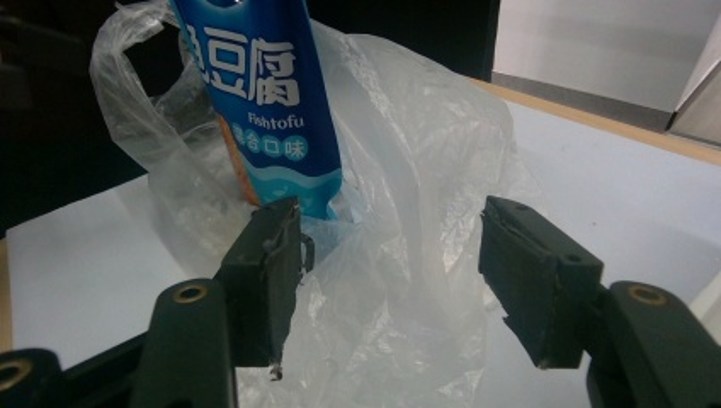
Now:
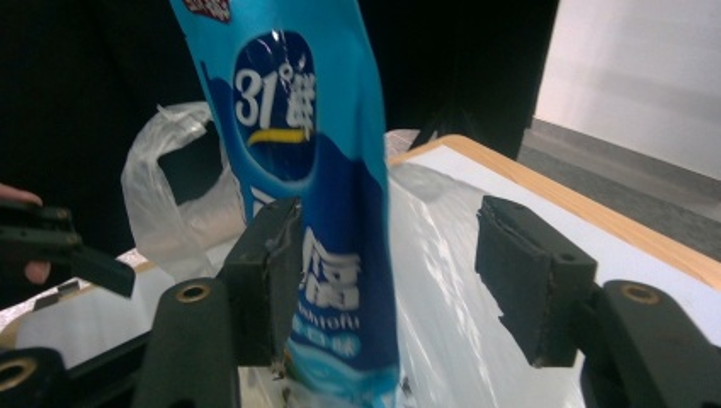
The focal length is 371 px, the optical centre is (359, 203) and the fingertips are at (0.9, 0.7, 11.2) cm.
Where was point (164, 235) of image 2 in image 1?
[138, 123]
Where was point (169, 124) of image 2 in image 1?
[128, 21]
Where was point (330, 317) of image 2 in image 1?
[280, 120]
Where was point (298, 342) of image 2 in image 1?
[257, 165]
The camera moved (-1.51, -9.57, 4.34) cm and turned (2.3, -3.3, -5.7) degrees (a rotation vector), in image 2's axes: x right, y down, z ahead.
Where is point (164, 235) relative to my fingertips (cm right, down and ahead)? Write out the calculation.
In image 1: (138, 123)
Lens distortion: small
Corrected for the turn = (138, 123) rotated by (-2.3, 3.3, 5.7) degrees = (176, 121)
Parallax in y = 121 − 235 = -114 px
Pixels from centre = 121 − 203 = -82 px
Depth = (focal length × move down − pixels from centre × move ahead) ÷ parallax = (371 × (-9.57) − (-82) × 4.34) ÷ (-114) = (-3550.47 − (-355.88)) ÷ (-114) = -3194.59 ÷ (-114) = 28.0 cm
Right of the camera ≈ -14.9 cm
Down from the camera ≈ 2.4 cm
Offset = (right, down, depth) − fingertips = (-14.9, 2.4, 28.0) − (0.9, 0.7, 11.2) = (-15.8, 1.7, 16.8) cm
Would closing now pinch that exact spot? no
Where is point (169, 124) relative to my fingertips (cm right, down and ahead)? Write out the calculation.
In image 1: (128, 21)
Lens distortion: small
Corrected for the turn = (128, 21) rotated by (-2.3, 3.3, 5.7) degrees = (178, 25)
Parallax in y = 25 − 124 = -99 px
Pixels from centre = 25 − 203 = -178 px
Depth = (focal length × move down − pixels from centre × move ahead) ÷ parallax = (371 × (-9.57) − (-178) × 4.34) ÷ (-99) = (-3550.47 − (-772.52)) ÷ (-99) = -2777.95 ÷ (-99) = 28.1 cm
Right of the camera = (x − centre x) × depth ÷ focal length = (169 − 359) × 28.1 ÷ 371 = -14.4 cm
Down from the camera = (y − centre y) × depth ÷ focal length = (124 − 203) × 28.1 ÷ 371 = -6.0 cm
Offset = (right, down, depth) − fingertips = (-14.4, -6.0, 28.1) − (0.9, 0.7, 11.2) = (-15.3, -6.7, 16.9) cm
Would closing now pinch that exact spot? no
